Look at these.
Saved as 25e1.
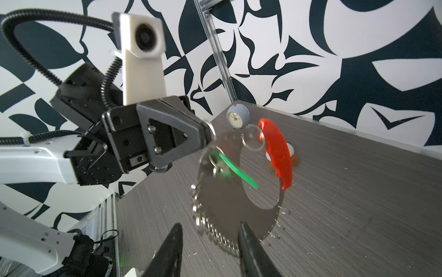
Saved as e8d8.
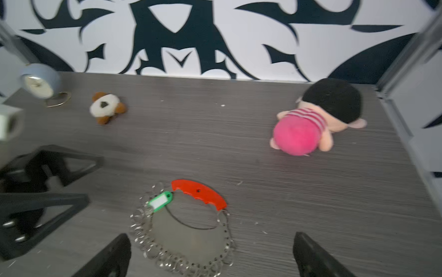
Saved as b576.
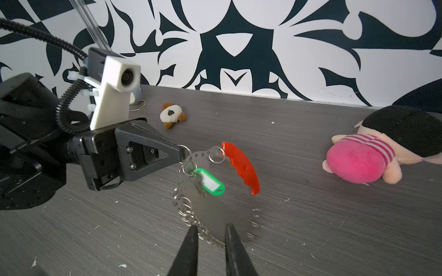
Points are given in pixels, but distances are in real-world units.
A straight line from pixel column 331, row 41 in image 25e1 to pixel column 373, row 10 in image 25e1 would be 8.0 centimeters long.
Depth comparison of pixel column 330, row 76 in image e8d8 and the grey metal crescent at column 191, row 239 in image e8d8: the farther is pixel column 330, row 76 in image e8d8.
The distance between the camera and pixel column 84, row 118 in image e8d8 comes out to 45.7 centimeters.
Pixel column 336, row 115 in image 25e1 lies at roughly 47.1 centimeters from the camera.
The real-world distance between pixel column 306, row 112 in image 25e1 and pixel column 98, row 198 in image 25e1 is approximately 91.5 centimeters.
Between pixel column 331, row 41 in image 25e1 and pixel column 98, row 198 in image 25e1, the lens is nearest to pixel column 331, row 41 in image 25e1.
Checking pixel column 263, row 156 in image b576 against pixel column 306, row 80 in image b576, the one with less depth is pixel column 263, row 156 in image b576.
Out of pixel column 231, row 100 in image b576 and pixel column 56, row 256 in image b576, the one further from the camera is pixel column 231, row 100 in image b576.
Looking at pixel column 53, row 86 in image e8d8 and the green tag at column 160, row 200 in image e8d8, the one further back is pixel column 53, row 86 in image e8d8.
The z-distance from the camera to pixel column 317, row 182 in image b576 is 34.2 centimeters.
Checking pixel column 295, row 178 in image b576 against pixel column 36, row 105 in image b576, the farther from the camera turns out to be pixel column 295, row 178 in image b576.
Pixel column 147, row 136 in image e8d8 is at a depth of 41.1 centimeters.
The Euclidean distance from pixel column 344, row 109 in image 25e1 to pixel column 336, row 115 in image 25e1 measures 3.1 centimeters.
